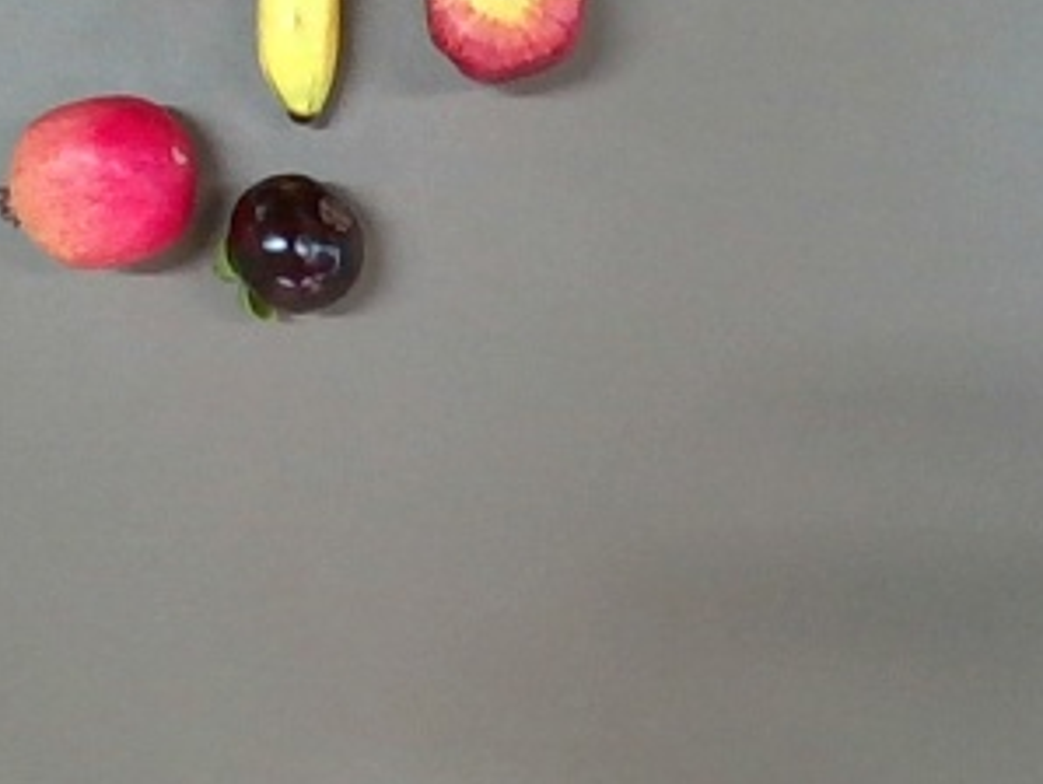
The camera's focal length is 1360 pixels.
> For grasp planning: is the width of the smooth pinkish-red round fruit at 99,190 less than 0.05 meters?
a: Yes
b: No
b
> In the wrist camera image, does the smooth pinkish-red round fruit at 99,190 need to be moved right or left to be at the dark round fruit at 295,232?
a: left
b: right
b
> is the dark round fruit at 295,232 too wide for a gripper opening of 0.024 meters?
a: Yes
b: No
a
